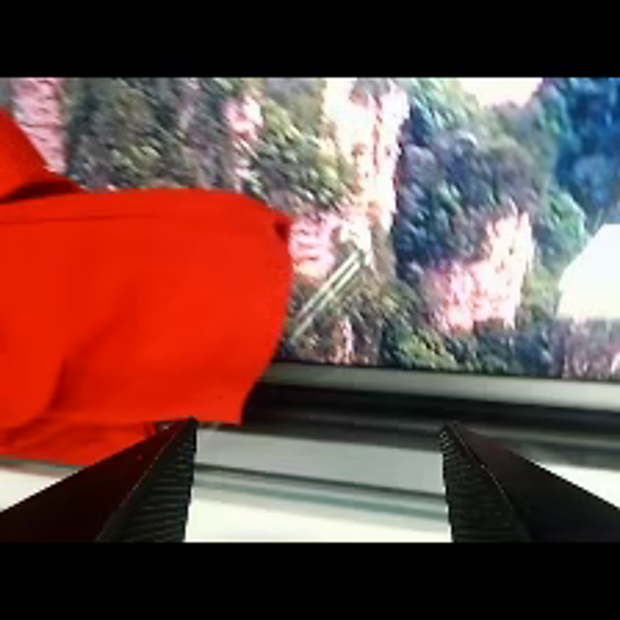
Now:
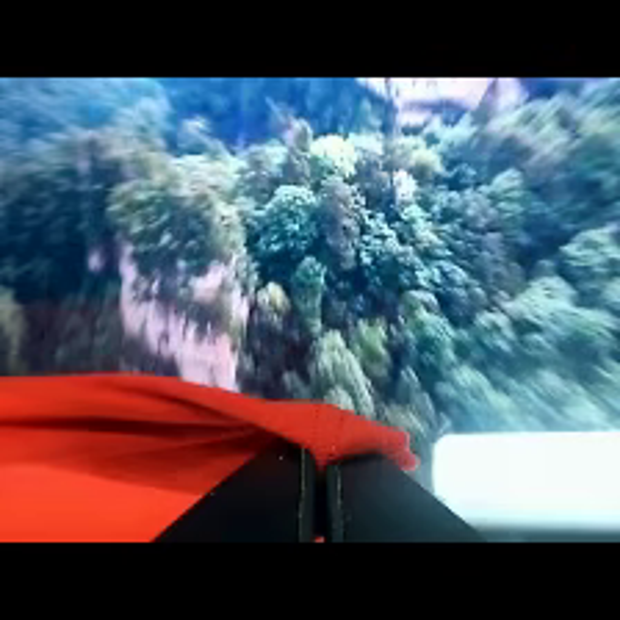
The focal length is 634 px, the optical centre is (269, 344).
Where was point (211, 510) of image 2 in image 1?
on the gripper
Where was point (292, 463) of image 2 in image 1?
on the gripper
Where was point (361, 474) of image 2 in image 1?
on the gripper
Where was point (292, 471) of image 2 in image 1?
on the gripper
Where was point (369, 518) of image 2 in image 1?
on the gripper
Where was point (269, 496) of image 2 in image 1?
on the gripper
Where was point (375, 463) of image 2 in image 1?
on the gripper
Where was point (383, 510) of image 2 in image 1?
on the gripper
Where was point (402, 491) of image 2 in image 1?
on the gripper
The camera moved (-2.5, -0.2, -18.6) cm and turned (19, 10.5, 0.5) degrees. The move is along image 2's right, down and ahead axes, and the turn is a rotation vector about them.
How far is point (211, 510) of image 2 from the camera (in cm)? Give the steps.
Match in image 1: it moves with the camera, so can't triangulate
Estimated depth ~ 10.9 cm
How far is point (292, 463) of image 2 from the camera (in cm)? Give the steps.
Match in image 1: it moves with the camera, so can't triangulate
Estimated depth ~ 13.2 cm
